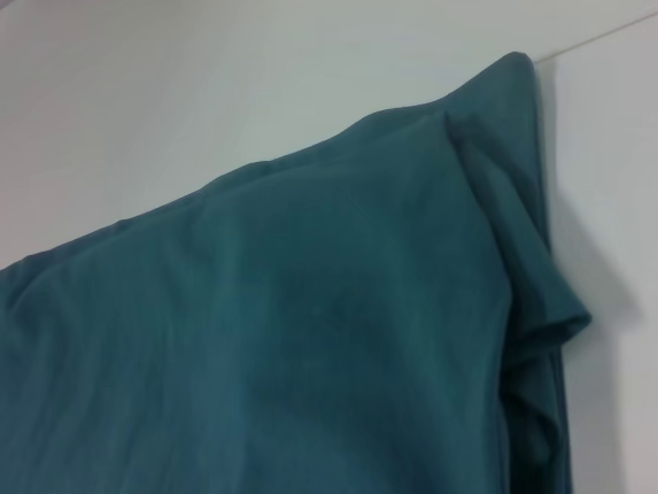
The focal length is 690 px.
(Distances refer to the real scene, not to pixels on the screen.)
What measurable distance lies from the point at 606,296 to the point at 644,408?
0.041 metres

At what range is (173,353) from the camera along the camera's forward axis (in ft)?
1.105

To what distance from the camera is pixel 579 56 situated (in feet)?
1.021

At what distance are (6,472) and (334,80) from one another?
27.6 centimetres

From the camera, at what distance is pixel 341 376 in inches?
10.65

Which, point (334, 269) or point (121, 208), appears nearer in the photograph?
point (334, 269)

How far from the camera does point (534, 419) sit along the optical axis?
225 millimetres

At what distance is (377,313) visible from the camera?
282mm

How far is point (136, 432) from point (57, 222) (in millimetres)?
238

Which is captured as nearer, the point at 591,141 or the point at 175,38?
the point at 591,141

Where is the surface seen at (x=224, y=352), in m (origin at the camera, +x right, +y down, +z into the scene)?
(-0.047, 0.048, 0.317)

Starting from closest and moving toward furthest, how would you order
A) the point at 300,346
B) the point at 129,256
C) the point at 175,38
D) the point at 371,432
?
the point at 371,432 → the point at 300,346 → the point at 129,256 → the point at 175,38

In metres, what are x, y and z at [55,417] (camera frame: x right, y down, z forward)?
(-0.140, 0.087, 0.359)

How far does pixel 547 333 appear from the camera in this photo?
239mm

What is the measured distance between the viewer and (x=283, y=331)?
303 mm

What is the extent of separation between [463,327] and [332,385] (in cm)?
5.6

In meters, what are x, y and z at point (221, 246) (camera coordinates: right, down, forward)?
(-0.057, 0.000, 0.369)

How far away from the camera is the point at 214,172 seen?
1.393 feet

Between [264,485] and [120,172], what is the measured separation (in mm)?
304

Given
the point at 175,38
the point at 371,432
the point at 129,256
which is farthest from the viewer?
the point at 175,38

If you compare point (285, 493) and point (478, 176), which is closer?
point (285, 493)

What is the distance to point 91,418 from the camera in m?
0.341

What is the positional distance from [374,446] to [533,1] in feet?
0.785
